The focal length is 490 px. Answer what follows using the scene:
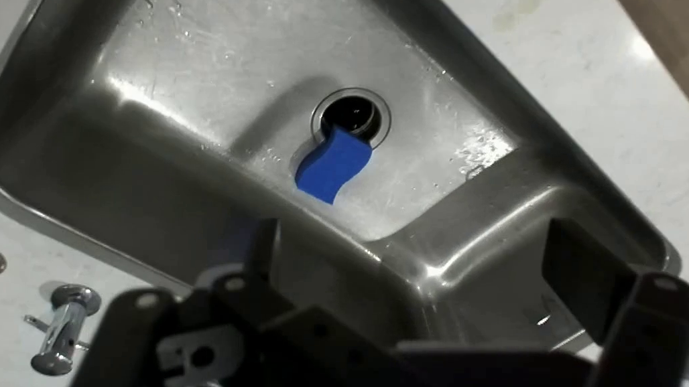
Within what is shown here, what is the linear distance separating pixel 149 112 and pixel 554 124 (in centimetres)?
41.9

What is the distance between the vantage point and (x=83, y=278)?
1.584 ft

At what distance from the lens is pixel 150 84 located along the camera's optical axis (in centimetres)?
52.1

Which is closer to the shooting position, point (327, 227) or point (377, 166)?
point (377, 166)

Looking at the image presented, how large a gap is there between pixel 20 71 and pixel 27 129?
70 mm

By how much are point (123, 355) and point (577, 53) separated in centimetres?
42.6

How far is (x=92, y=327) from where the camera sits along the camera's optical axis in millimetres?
554

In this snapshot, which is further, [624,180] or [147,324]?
[624,180]

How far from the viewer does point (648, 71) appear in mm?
436

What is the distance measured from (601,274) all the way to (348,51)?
44.8cm

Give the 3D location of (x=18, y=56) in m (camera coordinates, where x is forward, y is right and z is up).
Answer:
(0.347, -0.240, 0.101)

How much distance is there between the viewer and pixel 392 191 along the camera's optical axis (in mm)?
705

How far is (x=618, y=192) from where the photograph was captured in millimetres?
536

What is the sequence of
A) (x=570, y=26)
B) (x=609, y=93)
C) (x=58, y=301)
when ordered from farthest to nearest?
(x=58, y=301)
(x=609, y=93)
(x=570, y=26)

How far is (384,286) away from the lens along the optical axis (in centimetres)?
84.7

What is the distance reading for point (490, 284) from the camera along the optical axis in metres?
0.79

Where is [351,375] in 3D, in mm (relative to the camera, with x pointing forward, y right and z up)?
(81, 1, -30)

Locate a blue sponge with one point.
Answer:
(333,167)
